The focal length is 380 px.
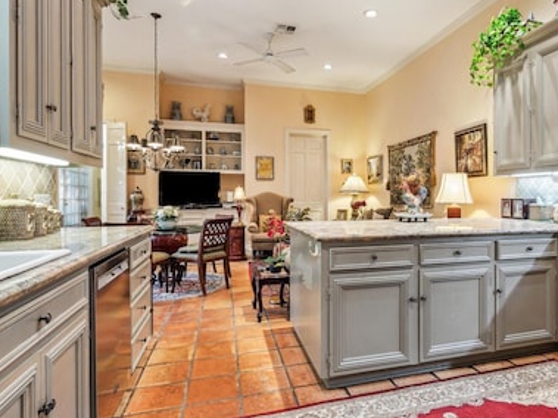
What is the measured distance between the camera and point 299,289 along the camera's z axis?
9.69 feet

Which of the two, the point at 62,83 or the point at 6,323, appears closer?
the point at 6,323

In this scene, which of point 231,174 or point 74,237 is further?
point 231,174

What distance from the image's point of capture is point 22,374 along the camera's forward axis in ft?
4.17

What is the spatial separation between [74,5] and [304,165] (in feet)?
18.6

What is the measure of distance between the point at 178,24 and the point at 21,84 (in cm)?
377

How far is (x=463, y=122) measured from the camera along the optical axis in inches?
167

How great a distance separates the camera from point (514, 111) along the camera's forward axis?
3.03 metres

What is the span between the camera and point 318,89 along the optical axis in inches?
298

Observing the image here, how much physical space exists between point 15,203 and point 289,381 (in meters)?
1.82

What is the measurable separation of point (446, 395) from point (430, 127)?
12.4 feet

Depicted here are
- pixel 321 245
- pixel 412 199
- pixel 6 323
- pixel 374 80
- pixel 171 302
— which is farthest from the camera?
pixel 374 80

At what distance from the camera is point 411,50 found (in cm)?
540

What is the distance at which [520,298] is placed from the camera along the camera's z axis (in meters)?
2.46

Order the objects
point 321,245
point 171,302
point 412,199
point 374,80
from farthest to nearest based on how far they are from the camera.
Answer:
1. point 374,80
2. point 171,302
3. point 412,199
4. point 321,245

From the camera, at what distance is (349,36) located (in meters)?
5.10

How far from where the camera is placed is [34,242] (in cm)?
223

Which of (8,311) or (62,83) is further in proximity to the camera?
(62,83)

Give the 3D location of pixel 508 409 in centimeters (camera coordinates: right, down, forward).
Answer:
(123, 107, 194)

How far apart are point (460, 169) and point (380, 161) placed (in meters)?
2.53

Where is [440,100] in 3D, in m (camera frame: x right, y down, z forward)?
(2.18, -1.45, 4.73)

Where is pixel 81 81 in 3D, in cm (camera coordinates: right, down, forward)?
(-118, -80, 256)

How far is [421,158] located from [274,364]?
3651mm
